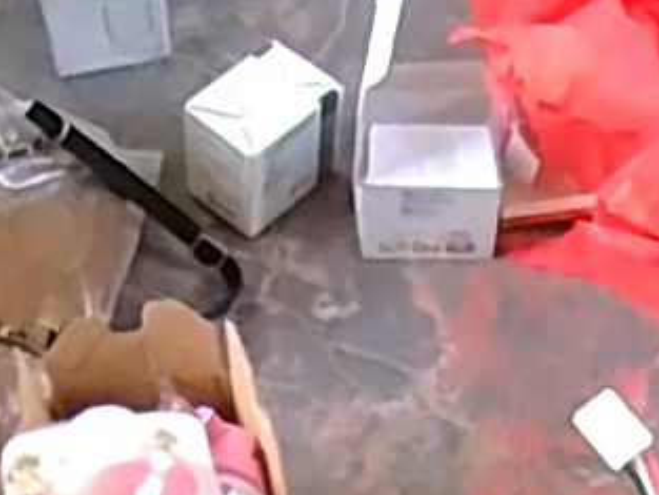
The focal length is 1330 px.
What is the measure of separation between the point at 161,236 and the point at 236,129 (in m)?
0.105

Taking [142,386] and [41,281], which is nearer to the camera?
[142,386]

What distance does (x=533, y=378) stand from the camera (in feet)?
3.026

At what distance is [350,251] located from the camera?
1007 millimetres

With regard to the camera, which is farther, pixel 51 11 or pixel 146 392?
pixel 51 11

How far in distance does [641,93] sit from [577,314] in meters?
0.183

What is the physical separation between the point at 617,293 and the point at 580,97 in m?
0.154

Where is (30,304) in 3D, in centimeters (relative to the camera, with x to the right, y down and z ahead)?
(-20.1, 3.8, 88.5)

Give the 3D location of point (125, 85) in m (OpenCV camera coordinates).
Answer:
(-0.181, -0.144, 1.167)

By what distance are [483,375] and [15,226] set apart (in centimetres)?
34.7

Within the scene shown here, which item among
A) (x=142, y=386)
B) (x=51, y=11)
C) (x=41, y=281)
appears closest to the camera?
(x=142, y=386)

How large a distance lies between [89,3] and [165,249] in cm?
25.0

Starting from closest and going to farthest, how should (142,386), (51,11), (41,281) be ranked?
1. (142,386)
2. (41,281)
3. (51,11)

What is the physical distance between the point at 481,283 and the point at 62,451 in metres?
0.407

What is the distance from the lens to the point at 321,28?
3.896 feet

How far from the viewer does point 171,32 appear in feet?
3.921

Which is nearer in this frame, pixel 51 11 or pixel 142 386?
pixel 142 386

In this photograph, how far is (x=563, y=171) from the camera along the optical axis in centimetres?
100.7

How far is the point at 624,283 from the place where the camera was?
0.966m

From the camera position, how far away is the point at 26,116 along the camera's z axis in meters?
1.002

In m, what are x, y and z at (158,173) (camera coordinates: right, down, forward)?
(-0.139, -0.060, 1.075)

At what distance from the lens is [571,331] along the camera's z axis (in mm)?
949

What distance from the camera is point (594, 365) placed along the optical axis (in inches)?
36.52
